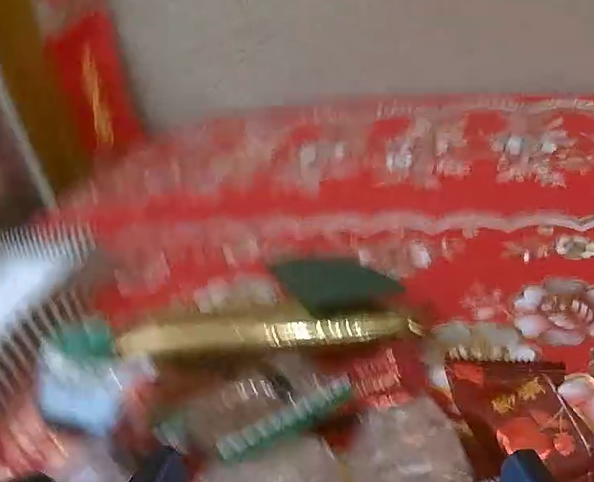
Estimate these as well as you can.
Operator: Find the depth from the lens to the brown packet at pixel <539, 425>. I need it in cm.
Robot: I'd say 14.5 cm.
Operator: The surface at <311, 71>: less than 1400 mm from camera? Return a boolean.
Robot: True
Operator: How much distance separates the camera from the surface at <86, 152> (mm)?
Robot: I'd say 859 mm.
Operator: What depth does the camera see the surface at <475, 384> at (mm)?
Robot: Roughly 177 mm.
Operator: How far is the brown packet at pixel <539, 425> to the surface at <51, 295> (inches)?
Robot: Around 13.0 in.
